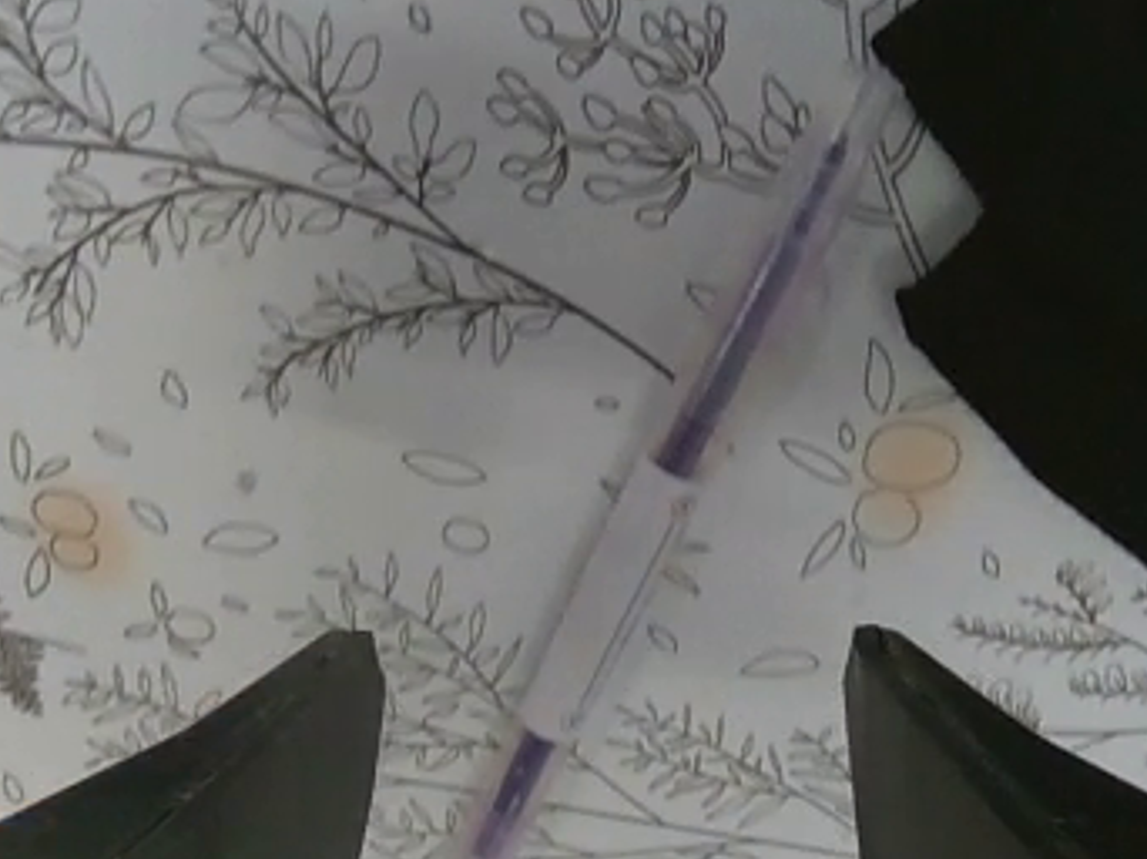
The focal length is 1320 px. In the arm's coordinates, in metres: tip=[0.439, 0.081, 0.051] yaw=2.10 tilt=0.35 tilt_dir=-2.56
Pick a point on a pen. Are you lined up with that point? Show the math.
Pen: pixel (615, 578)
Going straight down, the gripper lands at: (617, 499)
Gap right in the picture ≈ -0.001 m
Gap up in the picture ≈ -0.013 m
Picture right, in the arm's axes = (cos(yaw), sin(yaw)) = (cos(2.10), sin(2.10)) = (-0.505, 0.863)
Picture up, in the arm's axes = (-sin(yaw), cos(yaw)) = (-0.863, -0.505)
Move = gap right × picture right + gap up × picture up = -0.001 × (-0.505, 0.863) + (-0.013) × (-0.863, -0.505) = (0.012, 0.006) m
Goal = tip + move = (0.439, 0.081) + (0.012, 0.006) = (0.451, 0.087) m
Distance to move = √(0.012² + 0.006²) = 0.013 m
Lined up (within 0.02 m)? 0.013 < 0.02, so yes
